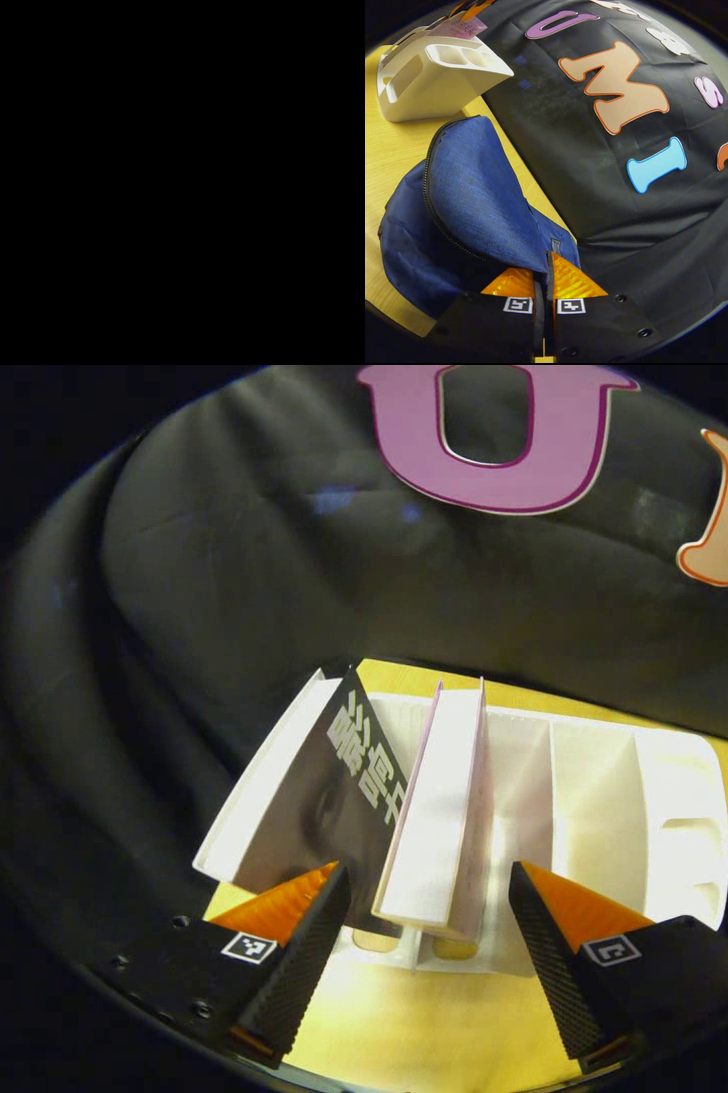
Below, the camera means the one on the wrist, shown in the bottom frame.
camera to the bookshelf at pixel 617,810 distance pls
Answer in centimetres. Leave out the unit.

21.4

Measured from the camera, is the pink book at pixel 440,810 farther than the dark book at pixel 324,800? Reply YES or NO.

NO

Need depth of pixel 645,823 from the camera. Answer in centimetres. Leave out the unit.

16.3

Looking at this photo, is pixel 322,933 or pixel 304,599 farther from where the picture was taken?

pixel 304,599

